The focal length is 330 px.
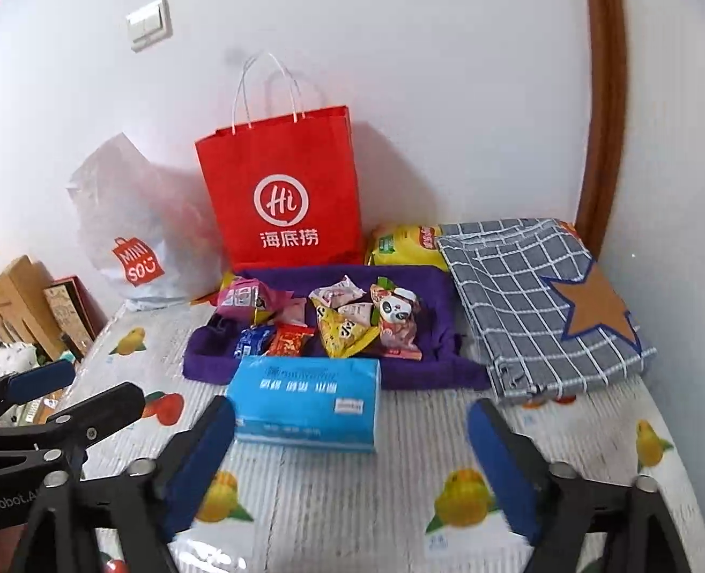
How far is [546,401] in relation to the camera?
320 millimetres

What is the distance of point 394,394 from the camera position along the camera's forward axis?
36.2 cm

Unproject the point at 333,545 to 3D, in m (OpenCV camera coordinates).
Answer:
(-0.017, 0.223, 0.222)

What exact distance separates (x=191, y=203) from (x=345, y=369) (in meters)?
0.482

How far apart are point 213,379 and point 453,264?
14.35 inches

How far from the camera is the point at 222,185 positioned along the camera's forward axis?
463mm

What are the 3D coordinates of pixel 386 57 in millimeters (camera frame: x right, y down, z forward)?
(55, -372, 439)

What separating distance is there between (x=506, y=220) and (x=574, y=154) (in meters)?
0.217

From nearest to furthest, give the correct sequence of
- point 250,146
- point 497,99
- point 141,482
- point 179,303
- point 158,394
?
point 141,482 → point 158,394 → point 250,146 → point 497,99 → point 179,303

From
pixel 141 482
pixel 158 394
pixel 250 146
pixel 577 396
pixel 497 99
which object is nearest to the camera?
pixel 141 482

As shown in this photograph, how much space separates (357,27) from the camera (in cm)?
40.8

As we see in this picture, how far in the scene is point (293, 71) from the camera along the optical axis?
0.454 metres

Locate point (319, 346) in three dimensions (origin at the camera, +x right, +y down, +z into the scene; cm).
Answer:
(-4.4, 7.9, 43.1)

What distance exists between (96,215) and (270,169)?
29.8 centimetres

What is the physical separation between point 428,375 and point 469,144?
411 millimetres

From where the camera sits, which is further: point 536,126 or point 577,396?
point 536,126

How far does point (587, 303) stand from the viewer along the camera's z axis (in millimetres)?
400

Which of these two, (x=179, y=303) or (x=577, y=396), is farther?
(x=179, y=303)

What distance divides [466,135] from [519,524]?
57.9 centimetres

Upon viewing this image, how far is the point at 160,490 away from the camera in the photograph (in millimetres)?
57

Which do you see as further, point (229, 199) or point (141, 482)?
point (229, 199)

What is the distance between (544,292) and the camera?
0.442 meters

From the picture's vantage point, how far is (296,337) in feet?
1.376
